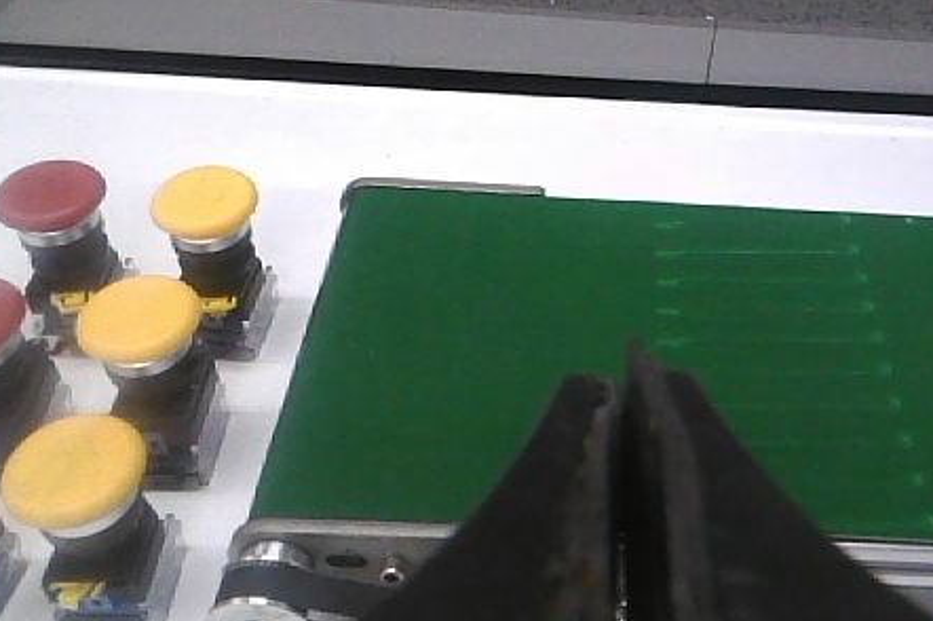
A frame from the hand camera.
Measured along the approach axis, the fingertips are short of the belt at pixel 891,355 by 22.6 centimeters.
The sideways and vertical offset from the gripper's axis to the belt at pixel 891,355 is 10.0 centimeters right and 10.6 centimeters down.
